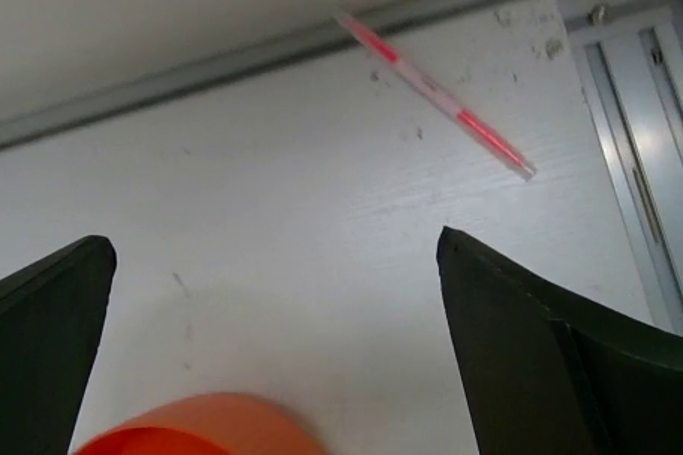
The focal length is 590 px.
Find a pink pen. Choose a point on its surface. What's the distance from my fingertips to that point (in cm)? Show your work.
Where the fingertips would meet: at (274, 245), depth ~ 14.9 cm
Pink pen: at (409, 74), depth ~ 35.5 cm
Forward = object depth - fingertip depth = 35.5 - 14.9 = 20.6 cm
Right of the fingertips ~ 7.4 cm
Down from the fingertips ~ -7.6 cm
Straight-line distance = sqrt(forward**2 + right**2 + down**2) = sqrt(20.6**2 + 7.4**2 + (-7.6)**2) = 23.2 cm
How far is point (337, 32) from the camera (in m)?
0.385
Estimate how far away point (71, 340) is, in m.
0.120
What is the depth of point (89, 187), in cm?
40.8
